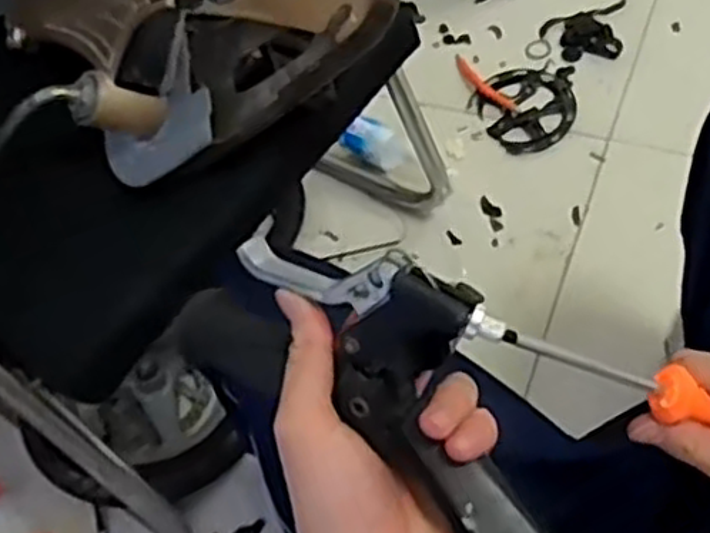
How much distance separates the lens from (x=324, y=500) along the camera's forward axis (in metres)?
0.368

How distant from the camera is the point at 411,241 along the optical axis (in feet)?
4.248

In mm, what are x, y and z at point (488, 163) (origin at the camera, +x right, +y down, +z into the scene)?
(206, -158, 1331)

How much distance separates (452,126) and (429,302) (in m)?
1.069

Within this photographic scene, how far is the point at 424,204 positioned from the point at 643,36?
488 mm

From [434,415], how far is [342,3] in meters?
0.434

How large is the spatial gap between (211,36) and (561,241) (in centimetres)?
62.4

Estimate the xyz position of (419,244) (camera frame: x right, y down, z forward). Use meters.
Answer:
(0.098, -0.034, 1.283)

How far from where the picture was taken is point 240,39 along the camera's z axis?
0.799m

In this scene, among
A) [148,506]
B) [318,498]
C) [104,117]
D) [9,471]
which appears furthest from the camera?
[9,471]

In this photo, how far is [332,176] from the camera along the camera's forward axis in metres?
1.347

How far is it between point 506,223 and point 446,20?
44.5 cm

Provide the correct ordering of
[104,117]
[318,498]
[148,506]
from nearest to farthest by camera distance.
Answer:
[318,498], [104,117], [148,506]

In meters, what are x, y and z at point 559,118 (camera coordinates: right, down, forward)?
(0.323, -0.231, 1.344)

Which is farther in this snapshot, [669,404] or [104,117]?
[104,117]

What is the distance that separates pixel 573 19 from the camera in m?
1.440

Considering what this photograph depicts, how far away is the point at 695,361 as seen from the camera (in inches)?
15.56

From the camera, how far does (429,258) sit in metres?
1.275

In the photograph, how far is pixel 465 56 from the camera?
1459mm

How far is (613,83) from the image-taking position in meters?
1.364

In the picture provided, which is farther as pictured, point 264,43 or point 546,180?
point 546,180

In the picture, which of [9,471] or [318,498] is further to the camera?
[9,471]

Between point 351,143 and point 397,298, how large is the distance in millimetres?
999
